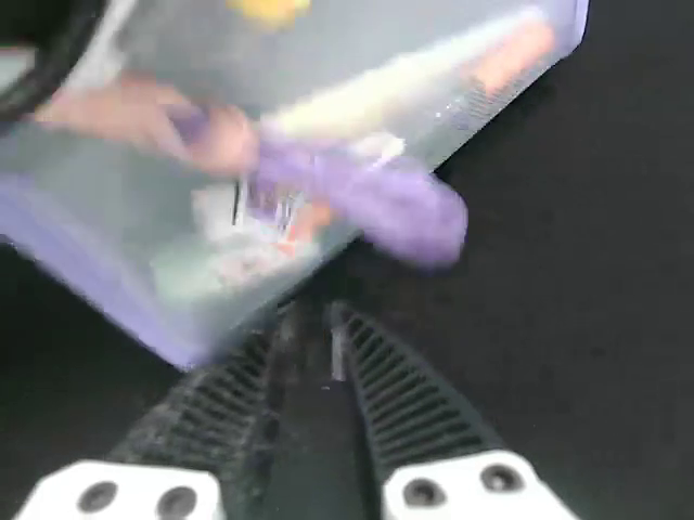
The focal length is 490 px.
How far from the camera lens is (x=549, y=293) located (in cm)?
23.5

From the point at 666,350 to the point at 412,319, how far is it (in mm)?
136

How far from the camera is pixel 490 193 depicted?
0.760ft

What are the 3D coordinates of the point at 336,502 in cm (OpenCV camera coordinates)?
(-0.1, 10.1, 20.2)

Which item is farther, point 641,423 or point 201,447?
point 641,423

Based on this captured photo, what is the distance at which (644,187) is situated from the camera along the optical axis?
25.1 cm

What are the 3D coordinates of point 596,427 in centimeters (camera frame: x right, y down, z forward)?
(12.2, 8.2, 23.4)

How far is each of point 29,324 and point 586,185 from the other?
25.1 centimetres

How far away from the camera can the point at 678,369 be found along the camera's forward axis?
0.247 meters

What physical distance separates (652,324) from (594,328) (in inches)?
1.32

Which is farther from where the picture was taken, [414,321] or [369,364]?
[414,321]

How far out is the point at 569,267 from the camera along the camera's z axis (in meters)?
0.238

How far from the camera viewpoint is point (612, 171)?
24.7 cm

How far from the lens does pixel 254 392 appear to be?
0.104m

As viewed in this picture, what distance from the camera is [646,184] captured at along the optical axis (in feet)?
0.825

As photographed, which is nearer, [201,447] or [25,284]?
[201,447]

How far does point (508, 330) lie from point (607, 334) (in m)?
0.054

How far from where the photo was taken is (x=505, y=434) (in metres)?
0.224

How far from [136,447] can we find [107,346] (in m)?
0.115

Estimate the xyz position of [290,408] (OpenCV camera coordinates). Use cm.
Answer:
(-2.0, 6.3, 20.0)

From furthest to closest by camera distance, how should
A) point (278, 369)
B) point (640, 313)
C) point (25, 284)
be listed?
point (640, 313), point (25, 284), point (278, 369)

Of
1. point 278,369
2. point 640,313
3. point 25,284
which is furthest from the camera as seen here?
point 640,313
